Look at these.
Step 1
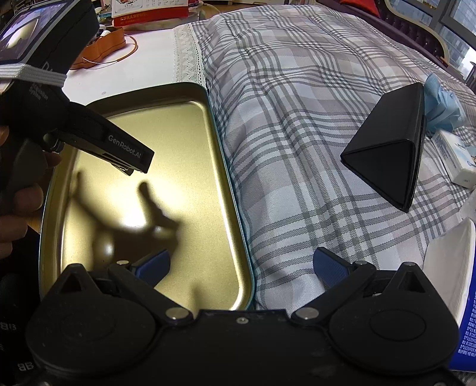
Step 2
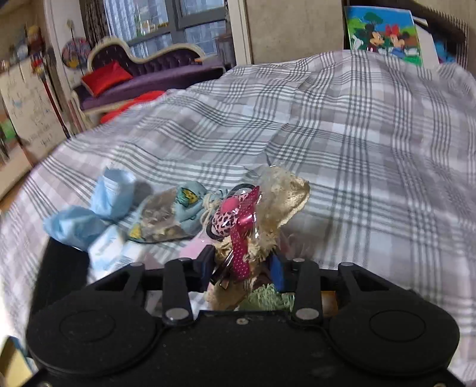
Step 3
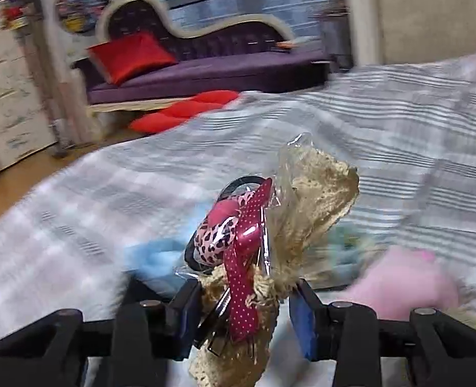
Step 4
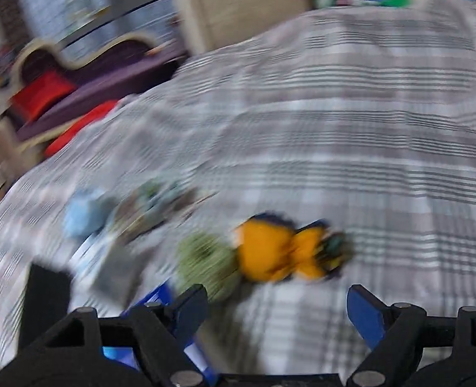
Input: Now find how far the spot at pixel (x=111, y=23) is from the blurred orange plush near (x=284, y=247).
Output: 2269 mm.
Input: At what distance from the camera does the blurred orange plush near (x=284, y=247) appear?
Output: 250 mm.
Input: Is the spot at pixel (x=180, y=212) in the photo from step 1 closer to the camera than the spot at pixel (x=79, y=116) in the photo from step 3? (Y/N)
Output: Y.
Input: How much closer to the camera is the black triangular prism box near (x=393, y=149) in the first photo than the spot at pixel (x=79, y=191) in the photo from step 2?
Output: 186 mm.
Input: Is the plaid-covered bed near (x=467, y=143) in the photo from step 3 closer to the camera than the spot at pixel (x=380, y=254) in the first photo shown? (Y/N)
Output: N.
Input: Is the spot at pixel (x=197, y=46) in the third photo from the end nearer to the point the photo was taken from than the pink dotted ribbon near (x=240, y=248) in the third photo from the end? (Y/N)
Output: N.
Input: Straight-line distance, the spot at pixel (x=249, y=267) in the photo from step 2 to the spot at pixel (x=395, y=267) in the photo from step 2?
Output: 147 mm.
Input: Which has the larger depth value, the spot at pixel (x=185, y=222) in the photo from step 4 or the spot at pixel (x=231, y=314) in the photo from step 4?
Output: The spot at pixel (x=185, y=222) in the photo from step 4.
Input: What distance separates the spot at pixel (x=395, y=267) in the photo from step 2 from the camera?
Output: 163 mm.
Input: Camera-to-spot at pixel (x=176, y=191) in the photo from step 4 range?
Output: 384 mm.
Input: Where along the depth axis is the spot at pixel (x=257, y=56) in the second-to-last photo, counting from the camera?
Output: 1682 mm.
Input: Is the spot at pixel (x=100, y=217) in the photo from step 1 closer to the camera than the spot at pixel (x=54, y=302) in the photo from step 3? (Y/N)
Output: Y.
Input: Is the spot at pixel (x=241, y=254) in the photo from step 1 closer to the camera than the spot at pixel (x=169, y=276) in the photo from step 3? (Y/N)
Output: Y.
